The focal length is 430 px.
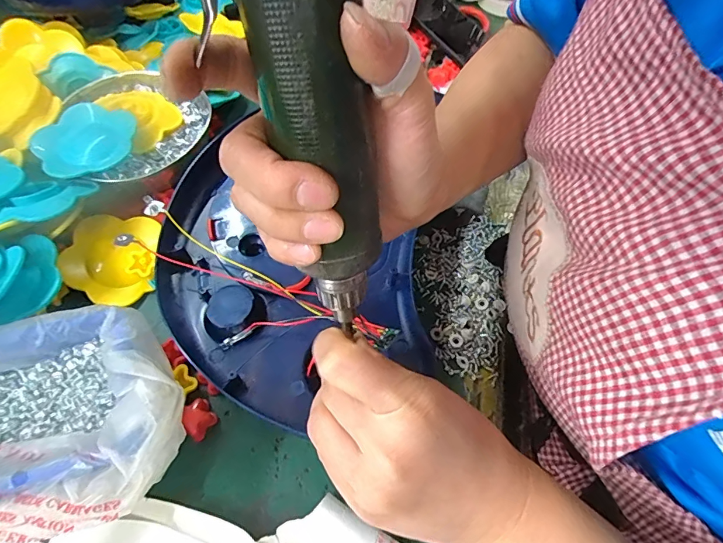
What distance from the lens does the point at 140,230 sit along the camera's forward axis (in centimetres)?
34.6

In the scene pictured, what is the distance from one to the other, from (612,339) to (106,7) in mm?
509

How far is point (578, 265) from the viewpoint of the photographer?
19.3 cm

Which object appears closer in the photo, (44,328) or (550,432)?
(44,328)

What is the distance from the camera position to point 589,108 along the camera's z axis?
0.193m

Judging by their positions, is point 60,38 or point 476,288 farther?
point 60,38

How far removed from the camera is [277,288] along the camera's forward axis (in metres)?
0.297

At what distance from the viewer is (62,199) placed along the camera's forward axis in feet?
1.021

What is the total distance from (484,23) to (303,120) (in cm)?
56.1

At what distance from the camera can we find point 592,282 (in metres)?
0.172

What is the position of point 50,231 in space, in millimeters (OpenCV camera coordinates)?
(-229, -29, 313)

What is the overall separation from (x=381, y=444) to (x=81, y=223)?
301 millimetres

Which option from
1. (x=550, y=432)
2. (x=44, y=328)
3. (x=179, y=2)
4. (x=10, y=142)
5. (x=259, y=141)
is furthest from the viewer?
(x=179, y=2)

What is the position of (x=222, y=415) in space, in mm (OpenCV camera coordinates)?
(-96, 99, 294)

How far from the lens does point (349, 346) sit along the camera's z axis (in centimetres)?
16.9

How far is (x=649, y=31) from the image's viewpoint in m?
0.158

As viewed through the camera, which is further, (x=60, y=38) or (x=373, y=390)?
(x=60, y=38)

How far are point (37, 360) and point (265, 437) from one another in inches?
5.87

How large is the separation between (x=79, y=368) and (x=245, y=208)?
184 millimetres

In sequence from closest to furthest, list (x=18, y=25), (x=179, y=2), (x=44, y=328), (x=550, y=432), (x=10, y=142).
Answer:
(x=44, y=328) < (x=550, y=432) < (x=10, y=142) < (x=18, y=25) < (x=179, y=2)

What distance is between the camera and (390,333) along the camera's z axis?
27.3 cm

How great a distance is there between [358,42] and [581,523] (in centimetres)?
20.6

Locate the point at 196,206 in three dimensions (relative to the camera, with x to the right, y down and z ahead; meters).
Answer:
(-0.136, -0.053, 0.352)
